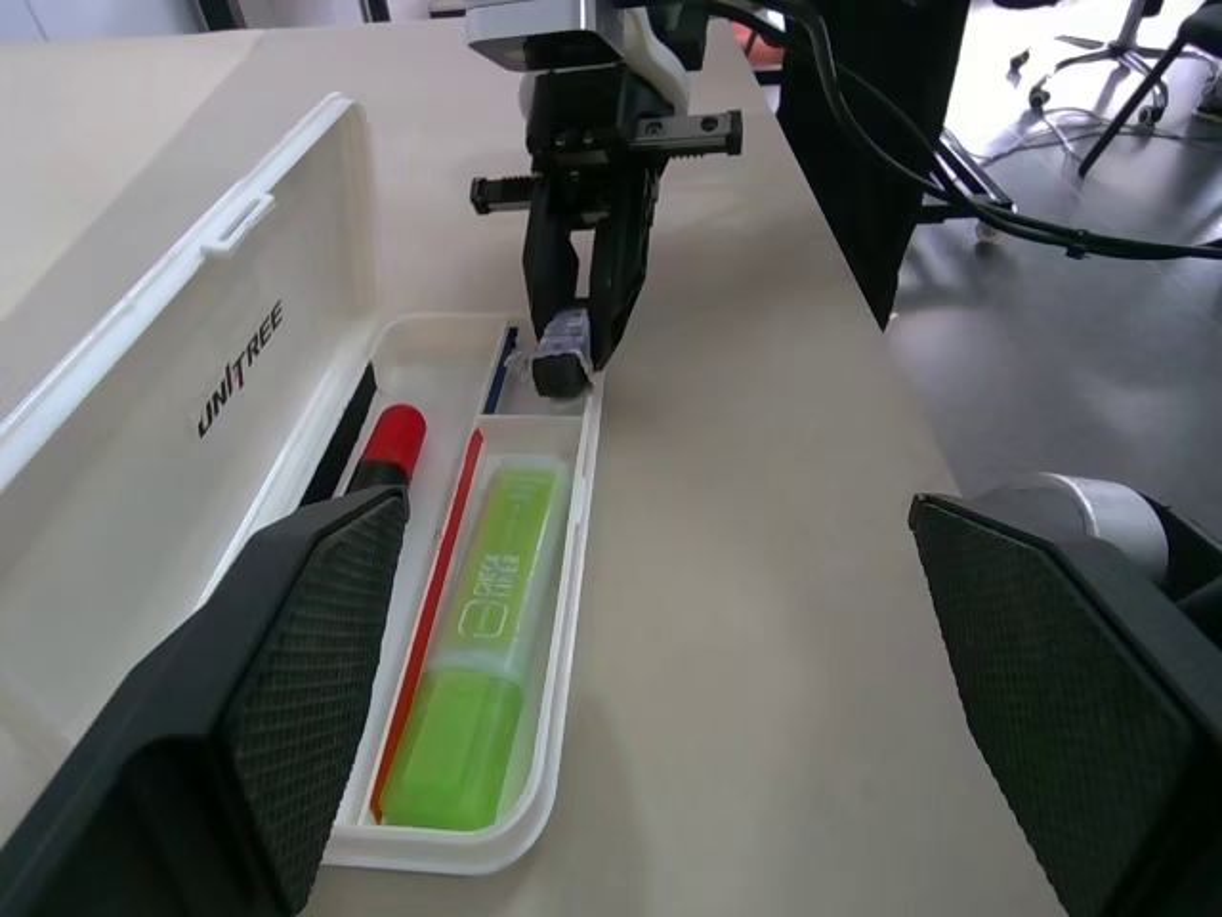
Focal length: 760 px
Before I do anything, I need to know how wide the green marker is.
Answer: around 2.5 cm
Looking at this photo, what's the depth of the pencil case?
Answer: around 19.4 cm
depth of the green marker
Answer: around 19.6 cm
